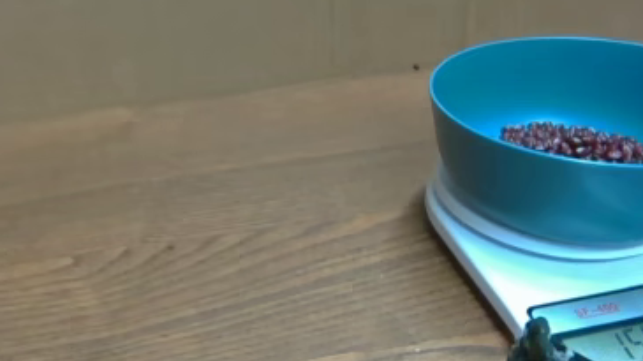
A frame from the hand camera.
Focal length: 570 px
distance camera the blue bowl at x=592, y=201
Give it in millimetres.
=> 291
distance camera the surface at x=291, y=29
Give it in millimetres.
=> 595
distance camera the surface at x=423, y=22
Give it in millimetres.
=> 626
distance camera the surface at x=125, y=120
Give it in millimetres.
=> 562
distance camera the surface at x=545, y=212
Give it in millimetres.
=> 306
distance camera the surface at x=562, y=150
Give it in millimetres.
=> 375
